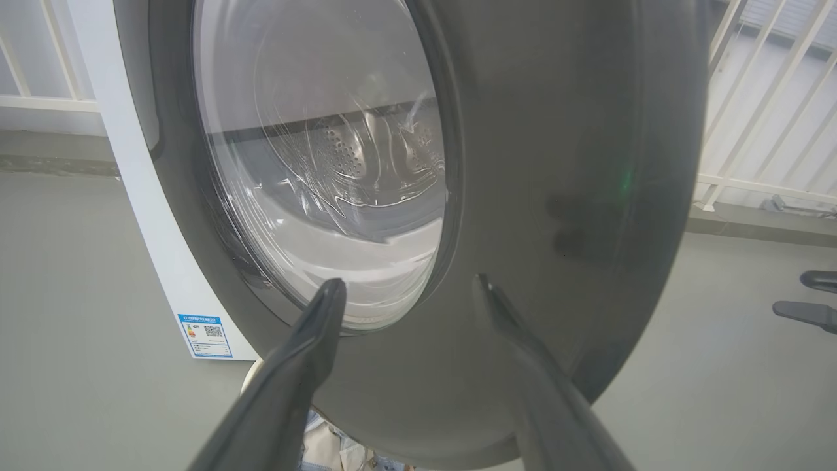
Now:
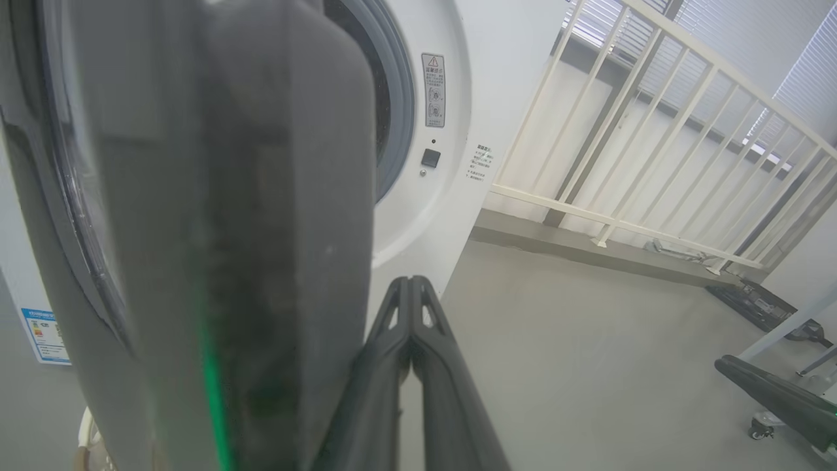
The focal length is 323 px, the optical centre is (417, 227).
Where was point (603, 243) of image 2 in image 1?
[710, 207]
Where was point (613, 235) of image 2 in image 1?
[721, 197]
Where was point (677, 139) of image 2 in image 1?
[797, 73]
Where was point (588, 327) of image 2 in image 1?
[700, 302]
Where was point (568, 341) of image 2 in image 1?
[677, 318]
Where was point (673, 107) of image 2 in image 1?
[787, 36]
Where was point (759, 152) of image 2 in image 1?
out of view
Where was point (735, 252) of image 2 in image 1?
out of view
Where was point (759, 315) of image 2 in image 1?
out of view
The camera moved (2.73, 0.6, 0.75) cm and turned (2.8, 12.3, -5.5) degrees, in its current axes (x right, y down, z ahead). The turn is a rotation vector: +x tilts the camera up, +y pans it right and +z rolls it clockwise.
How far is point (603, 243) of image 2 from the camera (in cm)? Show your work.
In image 1: (710, 207)
Lens distortion: too large to triangulate
Depth by eye: about 147.4 cm
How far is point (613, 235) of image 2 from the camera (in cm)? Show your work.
In image 1: (721, 197)
Lens distortion: too large to triangulate
Depth by eye: about 150.8 cm
